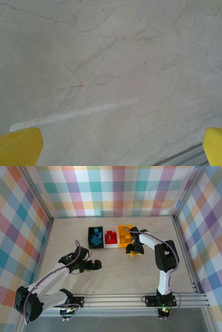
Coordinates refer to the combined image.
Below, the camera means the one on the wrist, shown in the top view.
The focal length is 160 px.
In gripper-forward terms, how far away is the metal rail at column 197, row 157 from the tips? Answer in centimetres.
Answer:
14.5 cm
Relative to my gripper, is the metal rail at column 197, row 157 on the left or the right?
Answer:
right
